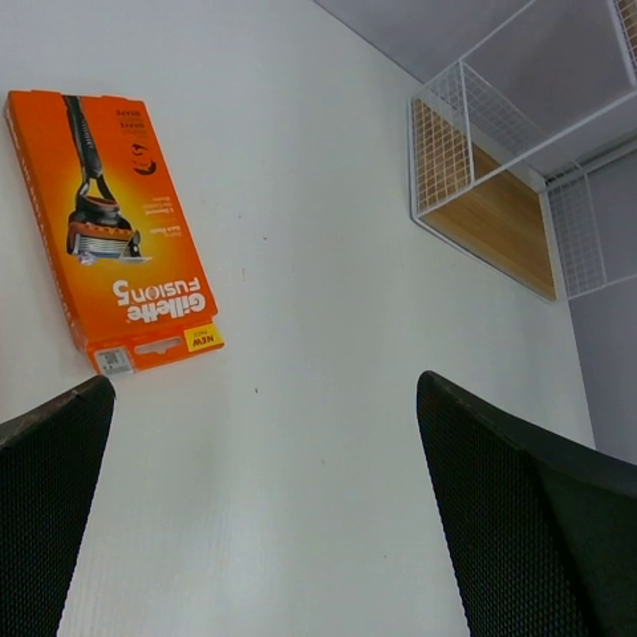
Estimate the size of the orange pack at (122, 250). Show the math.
Physical span ≈ 19.7 cm
Endpoints: (75, 96), (157, 365)
Span in pixels = √((157 − 75)² + (365 − 96)²) = 281 px
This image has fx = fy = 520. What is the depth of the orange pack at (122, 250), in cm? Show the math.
Depth = focal length × physical span / span in pixels = 520 × 19.7 / 281 = 36.5 cm
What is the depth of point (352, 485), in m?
0.432
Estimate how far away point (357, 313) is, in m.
0.499
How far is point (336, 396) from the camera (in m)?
0.451
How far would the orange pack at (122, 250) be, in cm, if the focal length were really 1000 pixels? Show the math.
Depth = focal length × physical span / span in pixels = 1000 × 19.7 / 281 = 70.1 cm
